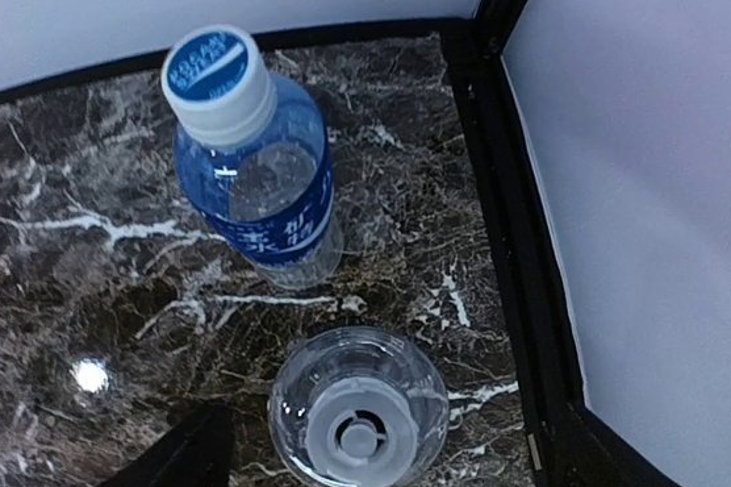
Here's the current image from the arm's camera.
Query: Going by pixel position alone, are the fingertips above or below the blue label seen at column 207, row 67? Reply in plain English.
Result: In the frame, the fingertips are below the blue label seen at column 207, row 67.
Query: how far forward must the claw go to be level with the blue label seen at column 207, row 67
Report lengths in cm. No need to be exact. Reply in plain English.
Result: In the gripper's forward direction, the gap from the tips to the blue label seen at column 207, row 67 measures 6 cm.
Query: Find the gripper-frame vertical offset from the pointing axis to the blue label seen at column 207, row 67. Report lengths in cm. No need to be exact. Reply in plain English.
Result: In the gripper frame, the vertical correction needed to align with the blue label seen at column 207, row 67 is 7 cm up.
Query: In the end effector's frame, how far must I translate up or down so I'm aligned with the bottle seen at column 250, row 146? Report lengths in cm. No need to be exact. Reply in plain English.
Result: The up/down move of the end effector in its own frame that lines it up with the bottle seen at column 250, row 146 is 4 cm up.
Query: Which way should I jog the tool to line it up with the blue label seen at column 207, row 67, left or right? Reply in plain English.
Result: Measured against the claw, the blue label seen at column 207, row 67 lies left.
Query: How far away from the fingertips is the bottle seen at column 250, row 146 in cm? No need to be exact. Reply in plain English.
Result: Straight-line range from the fingertips to the bottle seen at column 250, row 146: 9 cm.
